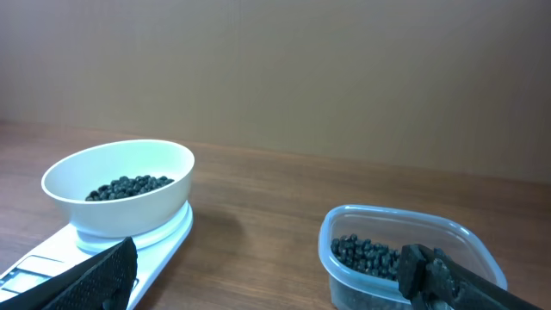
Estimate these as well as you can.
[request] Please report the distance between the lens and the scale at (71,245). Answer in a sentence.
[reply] The distance from the camera to the scale comes out to 322mm.
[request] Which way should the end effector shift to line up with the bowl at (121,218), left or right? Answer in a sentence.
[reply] To reach the bowl at (121,218), the hand has to go left.
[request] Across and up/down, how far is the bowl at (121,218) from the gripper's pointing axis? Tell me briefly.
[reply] Shift 157mm left and 108mm down.
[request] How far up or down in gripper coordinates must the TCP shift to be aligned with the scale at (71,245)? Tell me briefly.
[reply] Move the gripper 160mm down.
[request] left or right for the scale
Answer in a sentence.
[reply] The side of the gripper that the scale is on is the left.
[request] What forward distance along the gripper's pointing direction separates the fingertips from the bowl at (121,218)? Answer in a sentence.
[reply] The gripper's remaining advance to be level with the bowl at (121,218) is 161mm.
